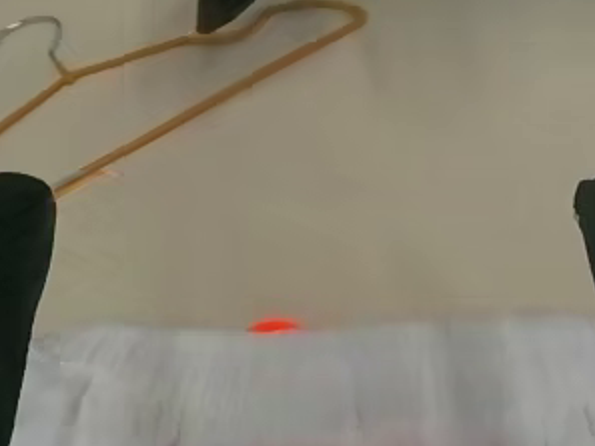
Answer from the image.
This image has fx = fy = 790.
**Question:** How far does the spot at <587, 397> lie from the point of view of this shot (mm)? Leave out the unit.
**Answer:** 222

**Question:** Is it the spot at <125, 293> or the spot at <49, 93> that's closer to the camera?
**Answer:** spot at <125, 293>

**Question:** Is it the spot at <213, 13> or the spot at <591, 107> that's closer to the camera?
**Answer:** spot at <591, 107>

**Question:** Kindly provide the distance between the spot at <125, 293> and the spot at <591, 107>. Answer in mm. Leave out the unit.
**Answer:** 191

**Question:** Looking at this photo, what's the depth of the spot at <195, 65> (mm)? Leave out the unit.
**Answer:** 398

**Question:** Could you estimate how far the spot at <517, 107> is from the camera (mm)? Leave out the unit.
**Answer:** 318

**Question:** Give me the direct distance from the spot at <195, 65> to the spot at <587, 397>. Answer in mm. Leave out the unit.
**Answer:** 252

